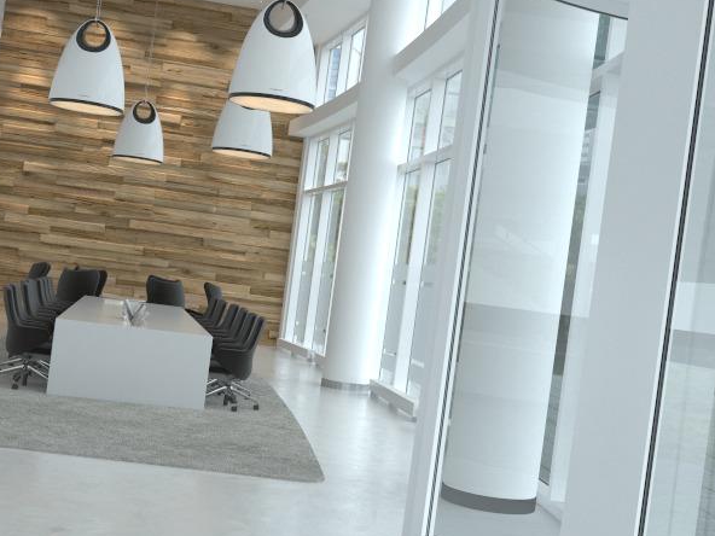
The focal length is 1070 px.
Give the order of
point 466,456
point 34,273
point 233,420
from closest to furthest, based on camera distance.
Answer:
1. point 466,456
2. point 233,420
3. point 34,273

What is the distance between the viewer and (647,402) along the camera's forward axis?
7.41ft

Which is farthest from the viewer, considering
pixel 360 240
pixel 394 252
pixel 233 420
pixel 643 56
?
pixel 394 252

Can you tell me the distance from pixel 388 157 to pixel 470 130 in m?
9.32

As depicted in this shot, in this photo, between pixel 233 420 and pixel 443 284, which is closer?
pixel 443 284

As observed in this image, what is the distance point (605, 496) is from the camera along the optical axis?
2.30m

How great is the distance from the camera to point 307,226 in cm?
2157

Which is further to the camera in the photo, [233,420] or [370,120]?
[370,120]

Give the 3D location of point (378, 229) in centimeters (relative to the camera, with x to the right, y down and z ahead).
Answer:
(28, -51, 1456)

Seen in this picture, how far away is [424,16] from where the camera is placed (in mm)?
15525

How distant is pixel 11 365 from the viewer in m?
12.0

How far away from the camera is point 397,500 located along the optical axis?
284 inches

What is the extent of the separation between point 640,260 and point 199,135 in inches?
777

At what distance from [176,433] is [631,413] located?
6855mm

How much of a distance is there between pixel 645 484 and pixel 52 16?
810 inches

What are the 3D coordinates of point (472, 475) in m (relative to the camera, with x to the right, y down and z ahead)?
(0.55, 0.99, 5.13)

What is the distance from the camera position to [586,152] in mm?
4896

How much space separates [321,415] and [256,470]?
3.76 m

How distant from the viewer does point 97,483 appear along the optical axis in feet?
21.3

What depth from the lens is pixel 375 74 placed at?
14.6m

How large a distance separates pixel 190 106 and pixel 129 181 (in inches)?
75.7

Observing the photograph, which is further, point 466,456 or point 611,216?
point 466,456

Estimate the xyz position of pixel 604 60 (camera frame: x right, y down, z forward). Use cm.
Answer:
(111, -93, 488)
